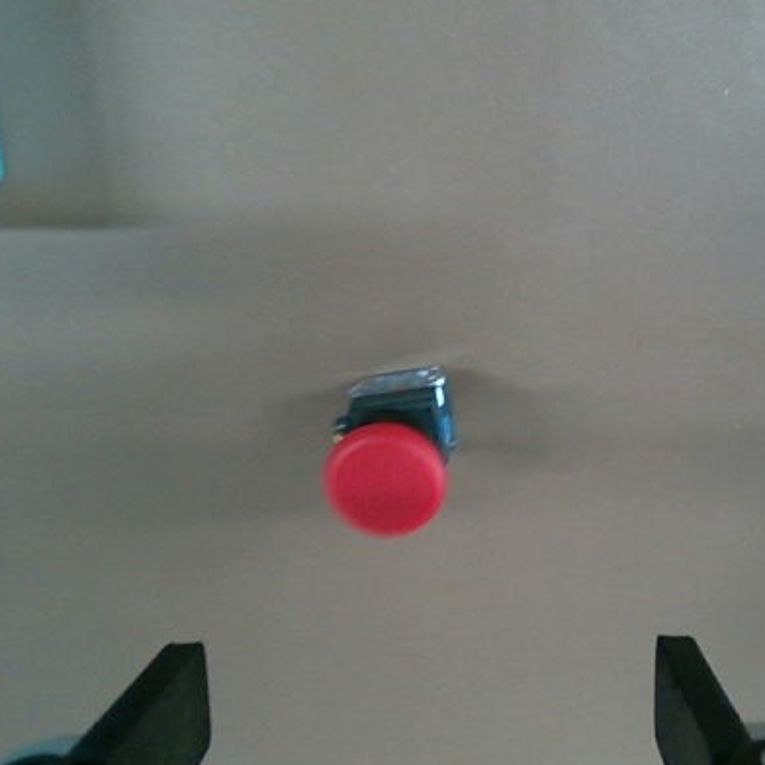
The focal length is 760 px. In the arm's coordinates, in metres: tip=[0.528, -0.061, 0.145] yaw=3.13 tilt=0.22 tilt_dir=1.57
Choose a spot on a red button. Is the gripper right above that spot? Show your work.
Red button: at (384, 470)
Going straight down, the gripper lands at: (454, 441)
Error right in the picture ≈ -0.021 m
Error up in the picture ≈ 0.008 m, ignoring height (the point only appears below the landing spot because of the viewpoint)
Picture right, in the arm's axes = (cos(yaw), sin(yaw)) = (cos(3.13), sin(3.13)) = (-1.000, 0.012)
Picture up, in the arm's axes = (-sin(yaw), cos(yaw)) = (-0.012, -1.000)
Move = error right × picture right + error up × picture up = -0.021 × (-1.000, 0.012) + 0.008 × (-0.012, -1.000) = (0.021, -0.008) m
New position = tip + move = (0.528, -0.061) + (0.021, -0.008) = (0.549, -0.069) m
Distance to move = √(0.021² + (-0.008)²) = 0.022 m
Lined up (within 0.02 m)? 0.022 ≥ 0.02, so no
